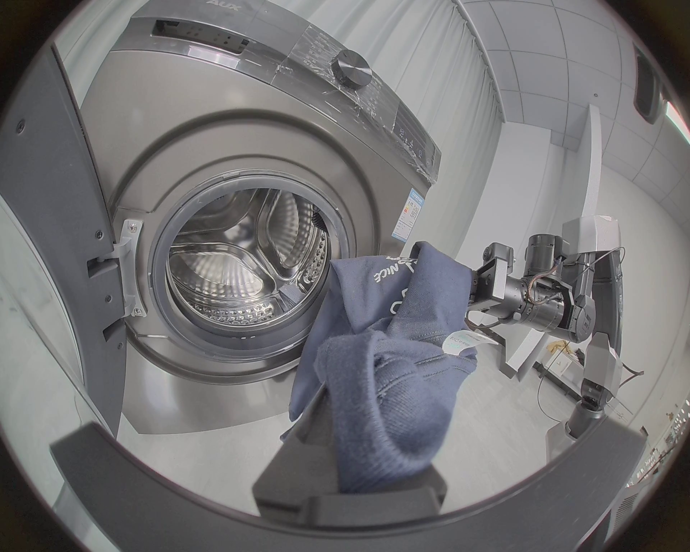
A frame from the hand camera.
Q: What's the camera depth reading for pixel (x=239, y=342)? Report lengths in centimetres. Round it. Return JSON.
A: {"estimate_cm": 32}
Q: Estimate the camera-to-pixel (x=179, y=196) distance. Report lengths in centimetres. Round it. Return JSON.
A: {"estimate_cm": 15}
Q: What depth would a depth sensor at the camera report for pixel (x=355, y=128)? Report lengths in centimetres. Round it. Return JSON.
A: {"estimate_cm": 22}
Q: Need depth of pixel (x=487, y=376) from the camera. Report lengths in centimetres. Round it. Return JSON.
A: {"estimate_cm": 114}
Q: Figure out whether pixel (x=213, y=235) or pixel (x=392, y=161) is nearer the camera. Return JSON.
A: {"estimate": "pixel (x=392, y=161)"}
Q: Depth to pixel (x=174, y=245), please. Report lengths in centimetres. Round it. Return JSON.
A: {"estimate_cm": 37}
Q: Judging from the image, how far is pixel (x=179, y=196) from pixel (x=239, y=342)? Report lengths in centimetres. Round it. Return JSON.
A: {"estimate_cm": 28}
